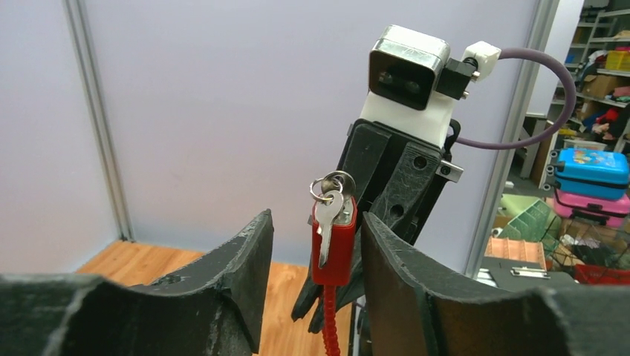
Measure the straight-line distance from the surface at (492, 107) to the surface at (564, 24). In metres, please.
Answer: About 3.489 m.
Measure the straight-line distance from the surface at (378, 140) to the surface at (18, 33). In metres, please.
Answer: About 0.835 m.
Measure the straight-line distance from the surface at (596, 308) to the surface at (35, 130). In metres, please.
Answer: About 0.940 m.
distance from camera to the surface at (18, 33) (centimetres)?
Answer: About 64.7 cm.
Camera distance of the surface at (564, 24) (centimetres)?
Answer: About 315.8 cm.
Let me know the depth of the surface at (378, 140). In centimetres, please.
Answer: About 19.7 cm.
